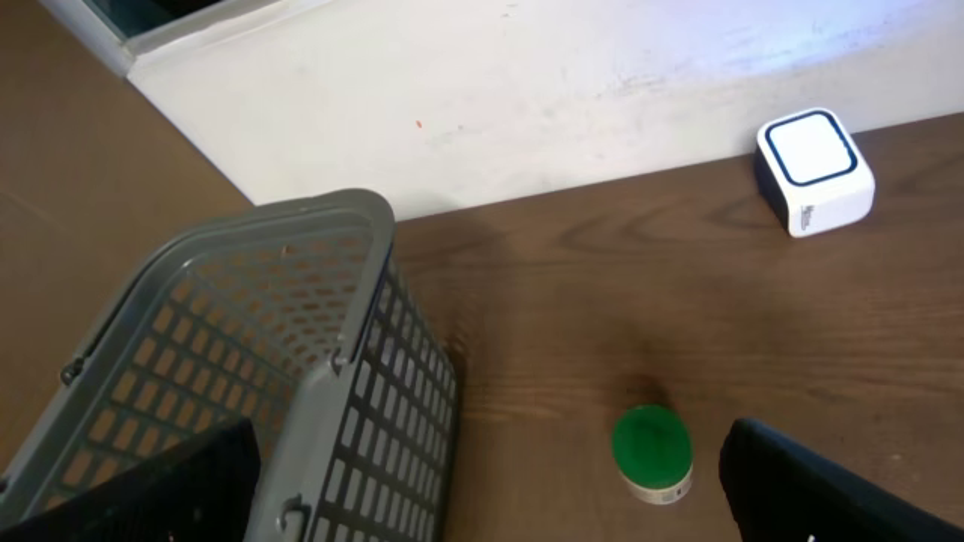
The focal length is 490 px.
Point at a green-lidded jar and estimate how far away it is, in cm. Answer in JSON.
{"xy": [651, 437], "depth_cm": 41.5}
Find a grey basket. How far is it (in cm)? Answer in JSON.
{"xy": [262, 325], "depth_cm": 57.7}
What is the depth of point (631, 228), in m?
0.65
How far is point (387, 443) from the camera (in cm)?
38.5
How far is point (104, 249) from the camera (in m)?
0.59
